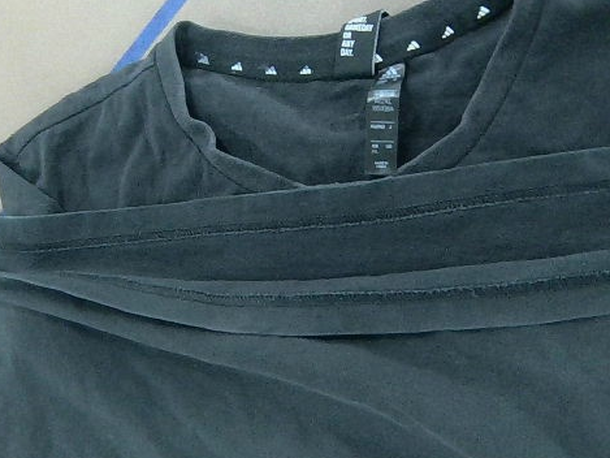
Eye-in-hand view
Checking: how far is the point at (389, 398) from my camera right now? 0.312m.
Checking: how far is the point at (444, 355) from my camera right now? 0.308m.
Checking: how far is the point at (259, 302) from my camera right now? 0.332m.
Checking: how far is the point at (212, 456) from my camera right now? 0.344m.
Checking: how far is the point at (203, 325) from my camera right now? 0.338m.
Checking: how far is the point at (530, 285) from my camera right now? 0.289m.
